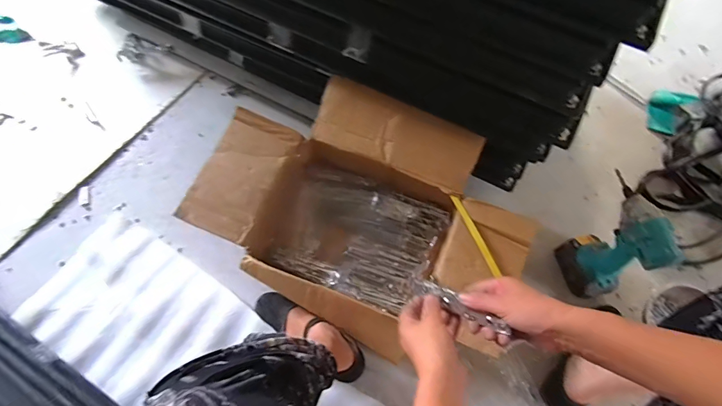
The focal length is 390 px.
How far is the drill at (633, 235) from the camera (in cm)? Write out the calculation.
Edges: (557, 265), (668, 219)
Real span ≈ 23.6 cm
Apparent span = √((668 - 557)² + (265 - 219)²) = 120 px
Distance from the camera = focal length × real span / apparent span = 390 × 23.6 / 120 = 76.7 cm
